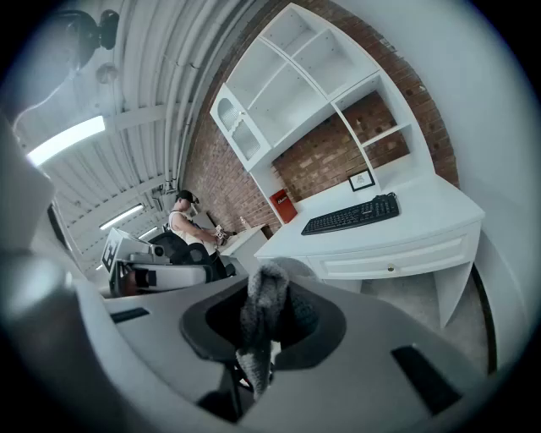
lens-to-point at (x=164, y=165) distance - 2.391 meters
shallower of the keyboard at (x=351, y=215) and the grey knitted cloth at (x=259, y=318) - The grey knitted cloth
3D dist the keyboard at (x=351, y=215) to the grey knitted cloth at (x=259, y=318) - 0.558 meters
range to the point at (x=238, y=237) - 1.791 meters
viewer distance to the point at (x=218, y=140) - 1.482 meters
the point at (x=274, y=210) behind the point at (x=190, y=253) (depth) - 0.321 meters
